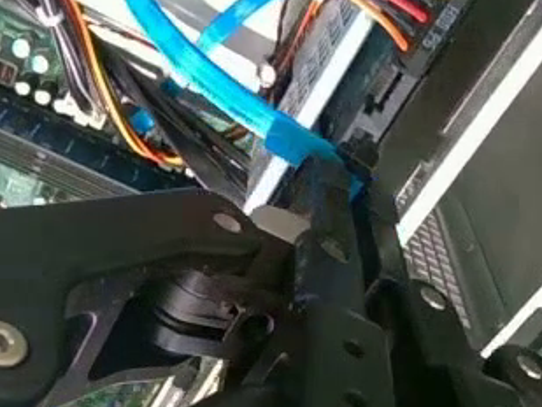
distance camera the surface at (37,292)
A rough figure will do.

79mm

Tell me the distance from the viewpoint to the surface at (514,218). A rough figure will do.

261mm

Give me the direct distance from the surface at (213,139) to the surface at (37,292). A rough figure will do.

199mm

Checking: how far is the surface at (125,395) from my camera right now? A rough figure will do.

398mm

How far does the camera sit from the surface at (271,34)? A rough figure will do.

316mm

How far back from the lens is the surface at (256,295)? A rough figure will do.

111mm

